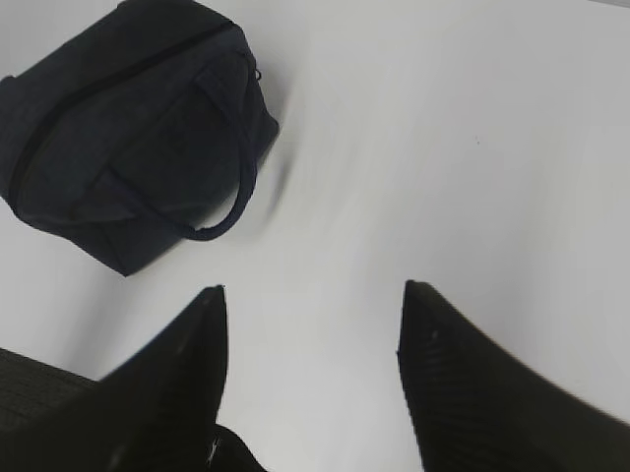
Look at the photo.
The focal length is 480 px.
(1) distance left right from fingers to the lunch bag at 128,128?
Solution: 5.3 inches to the left.
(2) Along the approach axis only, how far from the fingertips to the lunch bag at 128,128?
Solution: 10.4 inches.
